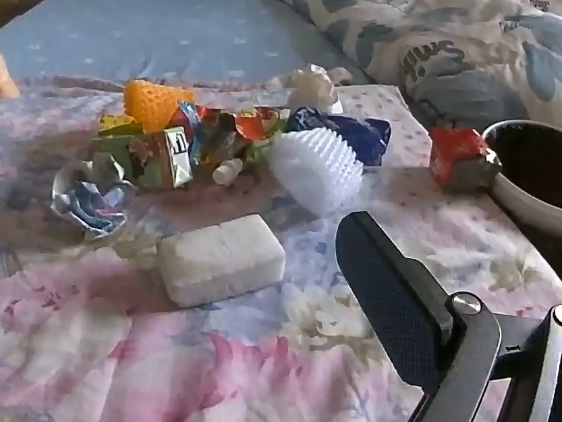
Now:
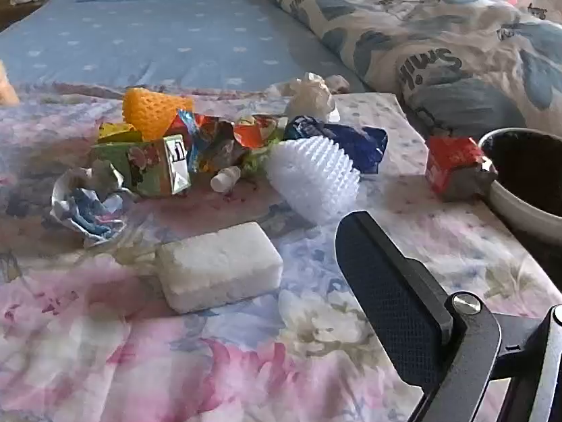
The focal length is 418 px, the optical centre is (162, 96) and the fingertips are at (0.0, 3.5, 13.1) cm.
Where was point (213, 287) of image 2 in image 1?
[215, 280]
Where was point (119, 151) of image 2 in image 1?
[120, 144]
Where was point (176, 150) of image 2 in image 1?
[177, 143]
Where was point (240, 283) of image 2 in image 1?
[242, 276]
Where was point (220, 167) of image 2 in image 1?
[222, 159]
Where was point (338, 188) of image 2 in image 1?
[341, 179]
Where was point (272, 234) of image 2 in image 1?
[274, 227]
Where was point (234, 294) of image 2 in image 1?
[236, 287]
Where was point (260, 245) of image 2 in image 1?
[263, 237]
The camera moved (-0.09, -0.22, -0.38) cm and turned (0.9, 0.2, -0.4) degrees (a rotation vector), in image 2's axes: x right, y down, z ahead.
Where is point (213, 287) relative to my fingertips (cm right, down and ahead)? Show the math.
In image 1: (215, 280)
Lens distortion: too large to triangulate
Estimated depth ≈ 24.7 cm
Right of the camera ≈ 3.3 cm
Down from the camera ≈ 12.2 cm
Offset = (right, down, depth) - fingertips = (3.3, 12.2, 24.7) - (0.0, 3.5, 13.1) = (3.3, 8.7, 11.6) cm
Between the fingers? no
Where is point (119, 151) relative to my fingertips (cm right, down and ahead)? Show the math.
In image 1: (120, 144)
Lens distortion: small
With the camera's turn undone = (120, 144) rotated by (-0.9, -0.2, 0.4) degrees = (118, 150)
Disparity in x = 118 - 119 = -1 px, too small to triangulate
Estimated depth ≈ 36.9 cm
Right of the camera = (x - centre x) · depth / focal length = (119 - 162) · 36.9 / 418 = -3.8 cm
Down from the camera = (y - centre y) · depth / focal length = (151 - 96) · 36.9 / 418 = 4.9 cm
Offset = (right, down, depth) - fingertips = (-3.8, 4.9, 36.9) - (0.0, 3.5, 13.1) = (-3.8, 1.4, 23.8) cm
Between the fingers? no
